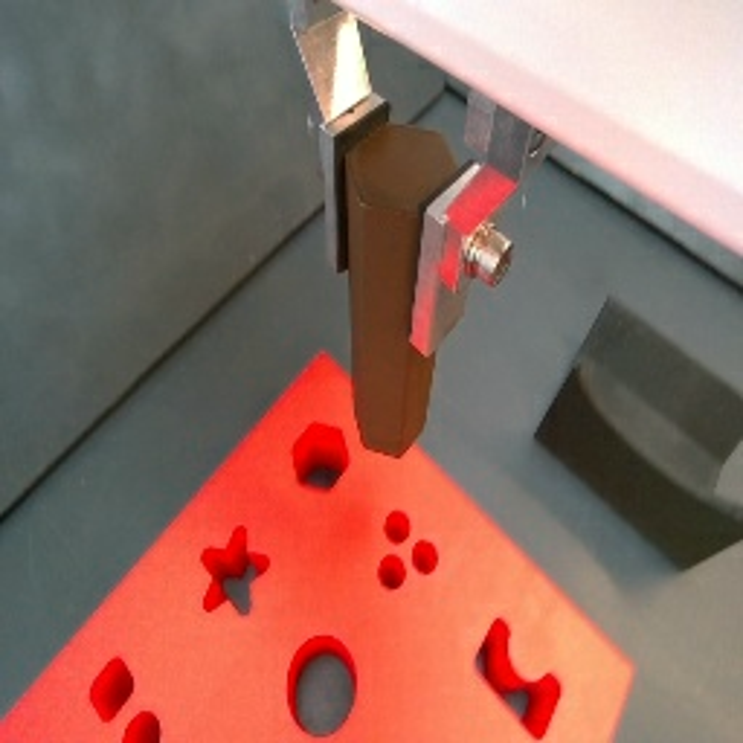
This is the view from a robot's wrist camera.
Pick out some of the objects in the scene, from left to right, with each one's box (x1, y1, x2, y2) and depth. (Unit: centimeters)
red board with holes: [0, 357, 633, 743]; 26.1 cm
black curved block: [537, 299, 743, 566]; 35.3 cm

